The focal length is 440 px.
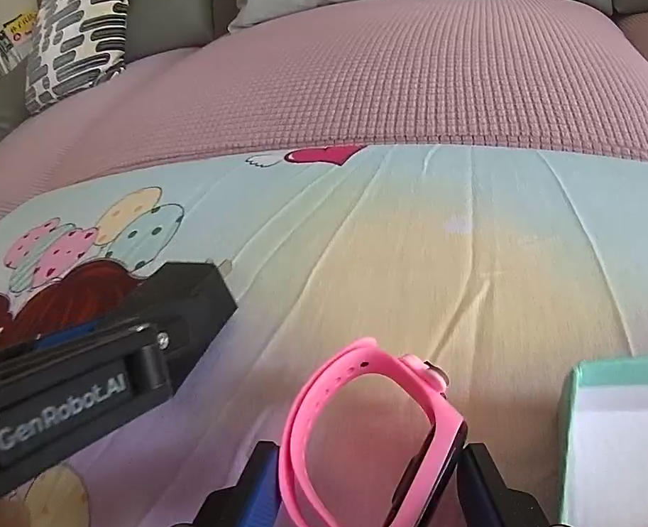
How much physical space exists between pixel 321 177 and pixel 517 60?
0.739ft

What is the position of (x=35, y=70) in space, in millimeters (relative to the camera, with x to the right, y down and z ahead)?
(-731, -520, 854)

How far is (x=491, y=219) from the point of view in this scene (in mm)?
194

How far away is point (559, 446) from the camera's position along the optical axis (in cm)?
11.6

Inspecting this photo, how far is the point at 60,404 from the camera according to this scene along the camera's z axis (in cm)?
7.2

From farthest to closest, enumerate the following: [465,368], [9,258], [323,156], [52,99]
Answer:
[52,99] > [9,258] > [323,156] > [465,368]

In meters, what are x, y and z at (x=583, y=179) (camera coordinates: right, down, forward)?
(0.134, -0.050, 0.200)

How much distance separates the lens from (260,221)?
241 millimetres

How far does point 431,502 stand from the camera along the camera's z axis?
0.312ft

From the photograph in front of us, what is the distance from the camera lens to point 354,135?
308 millimetres

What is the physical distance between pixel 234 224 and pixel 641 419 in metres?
0.219

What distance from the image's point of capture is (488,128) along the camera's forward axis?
0.275 metres

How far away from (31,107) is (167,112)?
2.692 feet

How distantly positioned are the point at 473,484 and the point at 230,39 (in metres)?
0.704

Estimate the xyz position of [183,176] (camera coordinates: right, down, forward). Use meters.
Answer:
(-0.106, -0.068, 0.316)

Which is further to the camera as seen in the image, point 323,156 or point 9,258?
point 9,258

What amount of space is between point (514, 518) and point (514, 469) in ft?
0.170

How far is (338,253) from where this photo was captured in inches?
8.05

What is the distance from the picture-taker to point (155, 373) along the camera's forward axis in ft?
0.310

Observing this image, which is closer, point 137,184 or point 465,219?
point 465,219

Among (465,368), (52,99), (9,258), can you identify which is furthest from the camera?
(52,99)

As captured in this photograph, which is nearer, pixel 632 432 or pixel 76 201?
pixel 632 432

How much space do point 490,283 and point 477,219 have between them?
0.132ft
